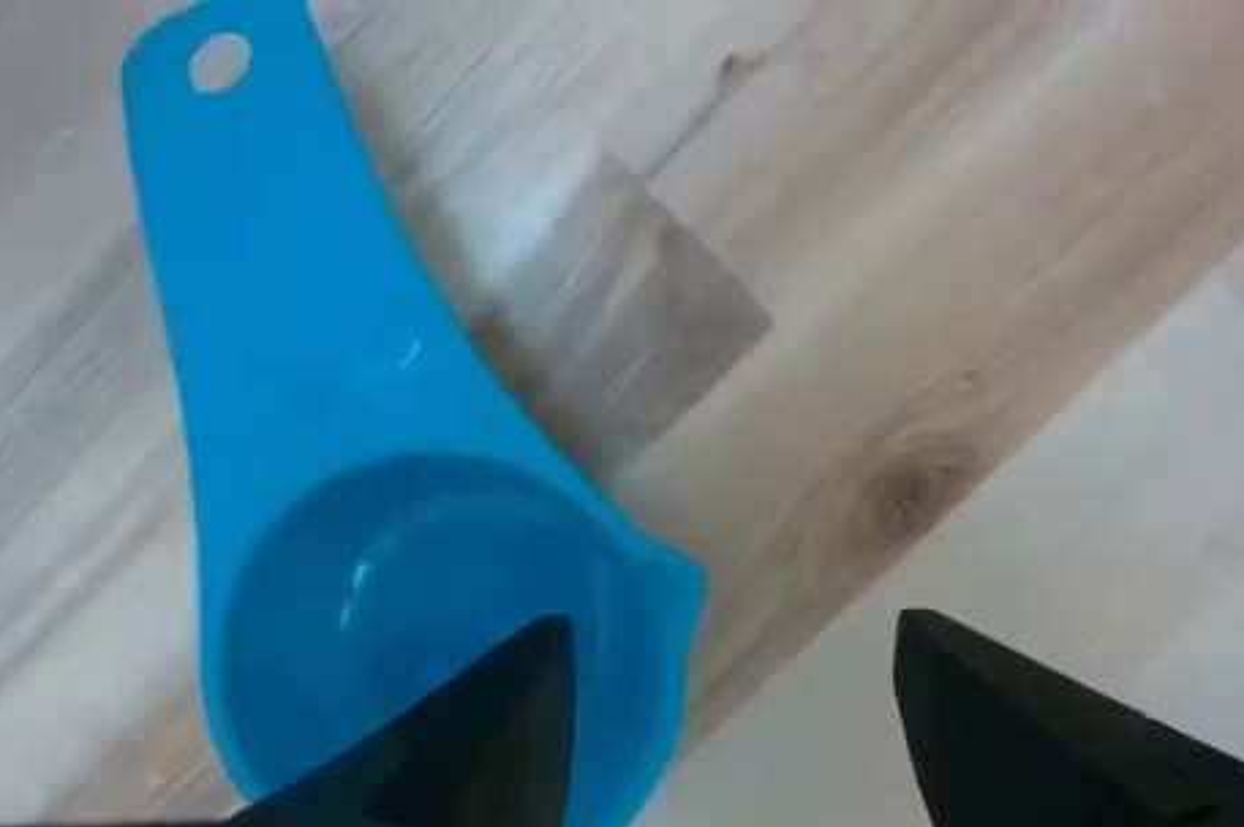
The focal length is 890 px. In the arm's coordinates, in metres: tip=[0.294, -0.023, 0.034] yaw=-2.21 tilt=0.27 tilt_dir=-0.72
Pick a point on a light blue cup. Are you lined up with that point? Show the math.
Light blue cup: pixel (406, 529)
Where the gripper would land: (707, 590)
Error right in the picture ≈ -0.050 m
Error up in the picture ≈ 0.012 m
Picture right, in the arm's axes = (cos(yaw), sin(yaw)) = (cos(-2.21), sin(-2.21)) = (-0.597, -0.803)
Picture up, in the arm's axes = (-sin(yaw), cos(yaw)) = (0.803, -0.597)
Move = error right × picture right + error up × picture up = -0.050 × (-0.597, -0.803) + 0.012 × (0.803, -0.597) = (0.039, 0.033) m
Goal = tip + move = (0.294, -0.023) + (0.039, 0.033) = (0.333, 0.010) m
Distance to move = √(0.039² + 0.033²) = 0.051 m
Lined up (within 0.02 m)? 0.051 ≥ 0.02, so no
